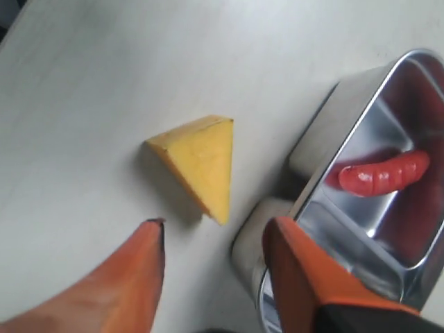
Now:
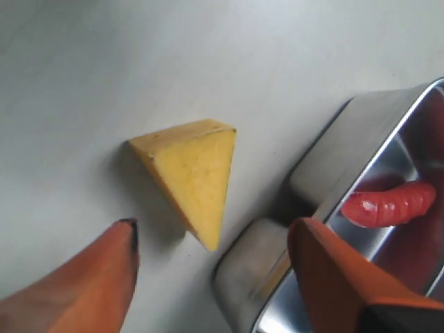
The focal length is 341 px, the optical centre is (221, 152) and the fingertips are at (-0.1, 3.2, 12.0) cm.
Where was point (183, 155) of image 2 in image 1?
[191, 145]
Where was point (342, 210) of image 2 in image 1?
[340, 183]
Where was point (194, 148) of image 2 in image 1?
[199, 138]
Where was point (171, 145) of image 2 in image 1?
[180, 138]
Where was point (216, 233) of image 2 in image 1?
[226, 209]
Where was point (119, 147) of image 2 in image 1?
[139, 147]
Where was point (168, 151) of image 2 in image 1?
[178, 143]
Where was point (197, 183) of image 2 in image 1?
[205, 167]
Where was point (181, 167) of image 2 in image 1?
[190, 155]
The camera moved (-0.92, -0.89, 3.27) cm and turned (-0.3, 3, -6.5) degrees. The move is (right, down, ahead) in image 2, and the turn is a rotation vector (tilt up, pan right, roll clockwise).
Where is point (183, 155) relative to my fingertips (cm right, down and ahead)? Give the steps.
Same point in image 1: (191, 145)
Lens distortion: small
Without the rotation = (191, 145) rotated by (0.3, -3, 6.5) degrees = (174, 139)
Disparity in y = 139 - 155 = -16 px
Pixels from centre = 139 - 152 = -13 px
Depth = (focal length * move down - pixels from centre * move ahead) / disparity = (341 * (-0.89) - (-13) * 3.27) / (-16) = (-303.49 - (-42.51)) / (-16) = -260.98 / (-16) = 16.3 cm
Right of the camera = (x - centre x) * depth / focal length = (183 - 221) * 16.3 / 341 = -1.8 cm
Down from the camera = (y - centre y) * depth / focal length = (155 - 152) * 16.3 / 341 = 0.1 cm
From the fingertips = (right, down, depth) - fingertips = (-1.8, 0.1, 16.3) - (-0.1, 3.2, 12.0) = (-1.7, -3.1, 4.3) cm
Is that point where the fingertips would close? no
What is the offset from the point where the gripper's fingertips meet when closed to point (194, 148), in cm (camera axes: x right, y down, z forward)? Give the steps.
Same point in image 1: (199, 138)
Lens distortion: small
Without the rotation = (199, 138) rotated by (0.3, -3, 6.5) degrees = (183, 133)
Disparity in y = 133 - 148 = -15 px
Pixels from centre = 133 - 152 = -19 px
Depth = (focal length * move down - pixels from centre * move ahead) / disparity = (341 * (-0.89) - (-19) * 3.27) / (-15) = (-303.49 - (-62.13)) / (-15) = -241.36 / (-15) = 16.1 cm
Right of the camera = (x - centre x) * depth / focal length = (194 - 221) * 16.1 / 341 = -1.3 cm
Down from the camera = (y - centre y) * depth / focal length = (148 - 152) * 16.1 / 341 = -0.2 cm
From the fingertips = (right, down, depth) - fingertips = (-1.3, -0.2, 16.1) - (-0.1, 3.2, 12.0) = (-1.2, -3.4, 4.1) cm
Is that point where the fingertips would close? no
